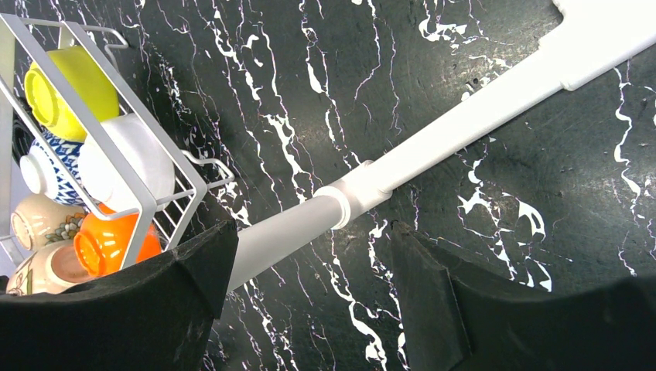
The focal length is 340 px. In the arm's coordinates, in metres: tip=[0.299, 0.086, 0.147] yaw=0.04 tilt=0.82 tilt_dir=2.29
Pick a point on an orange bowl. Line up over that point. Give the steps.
Orange bowl: at (101, 239)
Spot straight below the gripper: (402, 178)
Offset right in the image ≈ -0.320 m
Offset up in the image ≈ -0.097 m
Image right, in the arm's axes = (cos(yaw), sin(yaw)) = (cos(0.04), sin(0.04)) = (0.999, 0.040)
Image up, in the arm's axes = (-sin(yaw), cos(yaw)) = (-0.040, 0.999)
Move = offset right * image right + offset up * image up = -0.320 * (0.999, 0.040) + (-0.097) * (-0.040, 0.999) = (-0.316, -0.110) m
New position = tip + move = (0.299, 0.086) + (-0.316, -0.110) = (-0.017, -0.024) m
Distance to move = sqrt((-0.316)^2 + (-0.110)^2) = 0.335 m
Lined up to begin with (within 0.02 m)? 0.335 >= 0.02, so no
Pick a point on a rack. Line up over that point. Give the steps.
Rack: at (71, 28)
Spot straight below the gripper: (402, 178)
Offset right in the image ≈ -0.372 m
Offset up in the image ≈ 0.131 m
Image right, in the arm's axes = (cos(yaw), sin(yaw)) = (cos(0.04), sin(0.04)) = (0.999, 0.040)
Image up, in the arm's axes = (-sin(yaw), cos(yaw)) = (-0.040, 0.999)
Move = offset right * image right + offset up * image up = -0.372 * (0.999, 0.040) + 0.131 * (-0.040, 0.999) = (-0.377, 0.116) m
New position = tip + move = (0.299, 0.086) + (-0.377, 0.116) = (-0.078, 0.202) m
Distance to move = sqrt((-0.377)^2 + 0.116^2) = 0.394 m
Lined up to begin with (within 0.02 m)? 0.394 >= 0.02, so no
